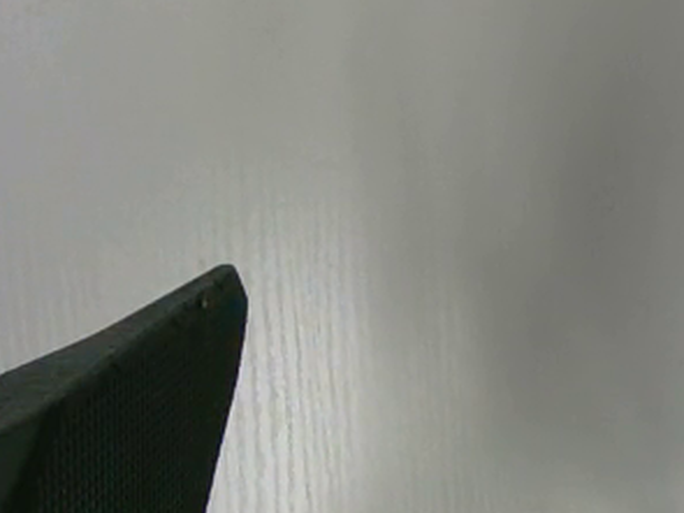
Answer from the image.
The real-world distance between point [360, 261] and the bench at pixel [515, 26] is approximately 0.106 meters.
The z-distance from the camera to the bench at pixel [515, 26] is 0.335 meters.
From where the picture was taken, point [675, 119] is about 0.332 meters away.
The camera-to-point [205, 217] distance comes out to 0.344 meters.
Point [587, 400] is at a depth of 0.336 meters.
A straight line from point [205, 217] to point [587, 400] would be 0.157 meters long.
